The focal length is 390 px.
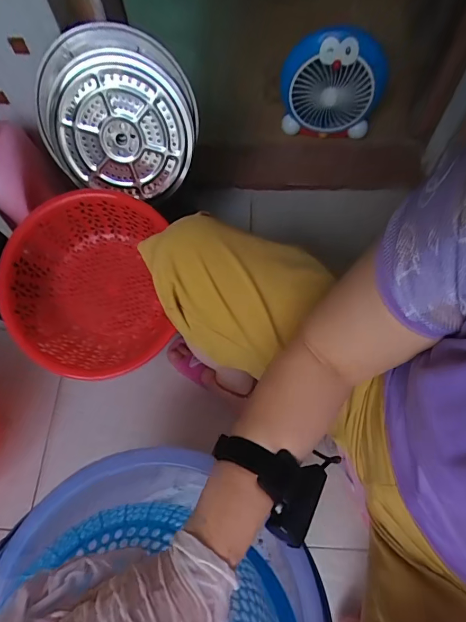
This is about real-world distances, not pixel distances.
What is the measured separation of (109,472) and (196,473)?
0.327ft

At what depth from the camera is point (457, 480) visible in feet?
0.833

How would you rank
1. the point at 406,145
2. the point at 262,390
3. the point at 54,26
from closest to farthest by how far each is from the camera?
the point at 262,390 < the point at 54,26 < the point at 406,145

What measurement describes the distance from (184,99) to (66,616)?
700 millimetres

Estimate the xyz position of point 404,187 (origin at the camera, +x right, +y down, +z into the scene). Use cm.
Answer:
(41.1, -29.5, 94.3)

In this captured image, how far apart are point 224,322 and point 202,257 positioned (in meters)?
0.083

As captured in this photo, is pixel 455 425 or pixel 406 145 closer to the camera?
pixel 455 425

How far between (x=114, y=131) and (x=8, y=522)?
0.743 meters

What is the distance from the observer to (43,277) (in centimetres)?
71.9

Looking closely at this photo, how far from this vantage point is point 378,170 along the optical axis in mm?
1063

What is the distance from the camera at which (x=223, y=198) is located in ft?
3.294

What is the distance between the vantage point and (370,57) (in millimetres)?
839

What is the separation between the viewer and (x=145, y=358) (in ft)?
2.183

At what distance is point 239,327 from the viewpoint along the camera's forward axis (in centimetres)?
47.1

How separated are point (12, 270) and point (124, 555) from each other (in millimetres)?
502

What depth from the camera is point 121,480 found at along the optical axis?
0.452 m

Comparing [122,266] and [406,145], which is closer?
[122,266]

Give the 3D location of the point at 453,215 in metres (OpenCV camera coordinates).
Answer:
(0.119, -0.051, 0.212)

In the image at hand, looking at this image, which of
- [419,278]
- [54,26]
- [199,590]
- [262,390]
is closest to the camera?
[419,278]

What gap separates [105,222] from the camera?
0.723m

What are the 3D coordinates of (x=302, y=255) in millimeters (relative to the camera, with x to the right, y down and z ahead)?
(86, -69, 486)

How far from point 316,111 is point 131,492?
36.76 inches

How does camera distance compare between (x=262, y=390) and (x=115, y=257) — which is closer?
(x=262, y=390)
